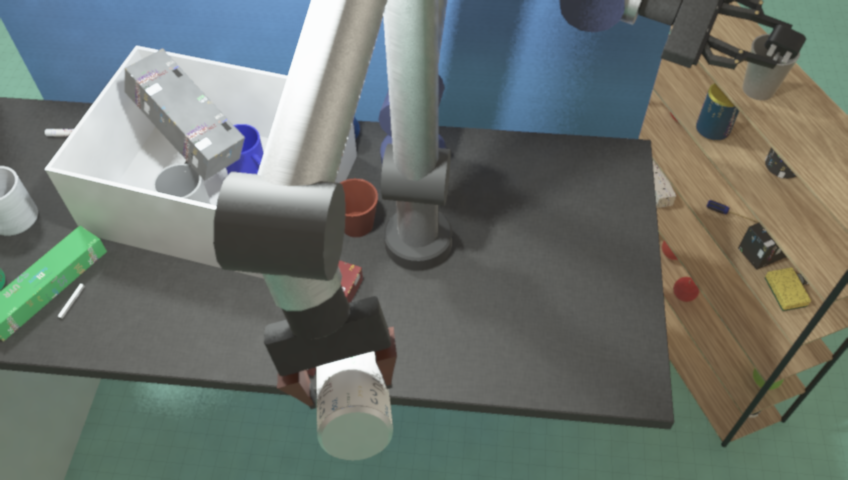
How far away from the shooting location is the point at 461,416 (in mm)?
2122

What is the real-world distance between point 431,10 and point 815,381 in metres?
1.44

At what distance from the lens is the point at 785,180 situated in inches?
66.81

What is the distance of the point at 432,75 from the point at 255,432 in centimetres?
133.3

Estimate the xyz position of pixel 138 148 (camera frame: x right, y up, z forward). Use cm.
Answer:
(-53.2, 17.0, 153.2)

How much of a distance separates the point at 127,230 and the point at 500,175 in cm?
65.4

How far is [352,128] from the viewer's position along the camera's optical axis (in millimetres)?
1461

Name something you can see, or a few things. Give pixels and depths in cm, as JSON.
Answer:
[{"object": "can", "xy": [353, 408], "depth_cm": 78.7}, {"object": "cup", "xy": [359, 203], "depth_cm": 143.0}]

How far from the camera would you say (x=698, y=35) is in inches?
44.66

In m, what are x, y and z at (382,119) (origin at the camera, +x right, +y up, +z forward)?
(-0.069, 0.202, 1.376)

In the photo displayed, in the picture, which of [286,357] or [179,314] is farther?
[179,314]

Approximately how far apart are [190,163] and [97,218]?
182 mm

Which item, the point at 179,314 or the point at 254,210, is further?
the point at 179,314

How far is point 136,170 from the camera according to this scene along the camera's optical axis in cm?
150.8

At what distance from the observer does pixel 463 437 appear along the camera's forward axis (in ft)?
6.85

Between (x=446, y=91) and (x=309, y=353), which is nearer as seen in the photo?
(x=309, y=353)

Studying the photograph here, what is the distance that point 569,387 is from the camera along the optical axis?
4.089ft

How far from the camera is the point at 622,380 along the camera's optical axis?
4.109 ft
